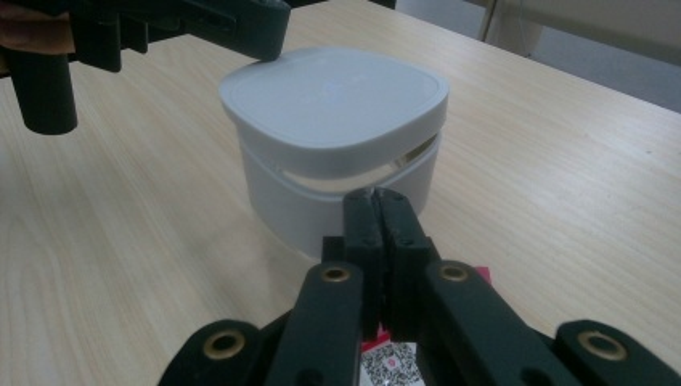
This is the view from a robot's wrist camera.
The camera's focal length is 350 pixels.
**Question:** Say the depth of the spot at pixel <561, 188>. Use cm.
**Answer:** about 27.2 cm

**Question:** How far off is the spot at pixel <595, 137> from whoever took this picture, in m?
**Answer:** about 0.322 m

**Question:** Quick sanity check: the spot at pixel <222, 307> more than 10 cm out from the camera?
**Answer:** yes

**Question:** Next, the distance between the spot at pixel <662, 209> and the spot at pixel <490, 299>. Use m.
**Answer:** about 0.290 m

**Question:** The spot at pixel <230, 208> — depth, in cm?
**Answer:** about 25.1 cm

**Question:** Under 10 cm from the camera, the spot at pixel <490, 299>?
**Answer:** yes

